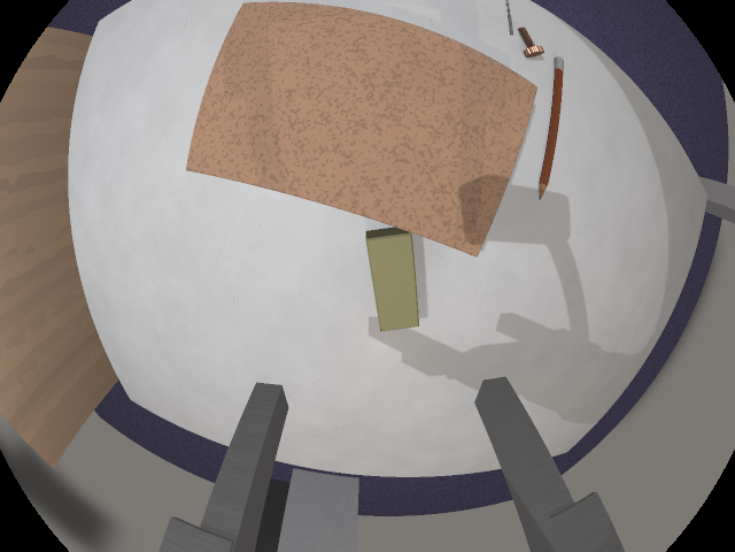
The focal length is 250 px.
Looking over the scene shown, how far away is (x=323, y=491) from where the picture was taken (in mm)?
1730

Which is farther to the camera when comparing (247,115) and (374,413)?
(374,413)

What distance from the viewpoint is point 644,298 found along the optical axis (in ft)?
0.726

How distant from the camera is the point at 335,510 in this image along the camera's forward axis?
1574mm

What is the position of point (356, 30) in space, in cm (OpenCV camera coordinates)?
(-0.7, -14.9, 10.2)

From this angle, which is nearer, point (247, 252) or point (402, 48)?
point (402, 48)

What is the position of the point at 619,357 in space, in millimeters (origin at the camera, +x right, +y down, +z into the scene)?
(442, 142, 268)

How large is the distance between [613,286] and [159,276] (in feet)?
1.791

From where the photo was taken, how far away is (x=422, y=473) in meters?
0.372

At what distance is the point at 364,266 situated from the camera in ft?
0.679

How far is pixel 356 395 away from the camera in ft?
0.886

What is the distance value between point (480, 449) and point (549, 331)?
0.853 ft

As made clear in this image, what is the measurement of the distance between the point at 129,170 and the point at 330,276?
0.251m

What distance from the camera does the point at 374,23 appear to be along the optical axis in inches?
3.91

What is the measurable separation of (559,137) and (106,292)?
57.4 cm

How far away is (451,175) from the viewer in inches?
5.47
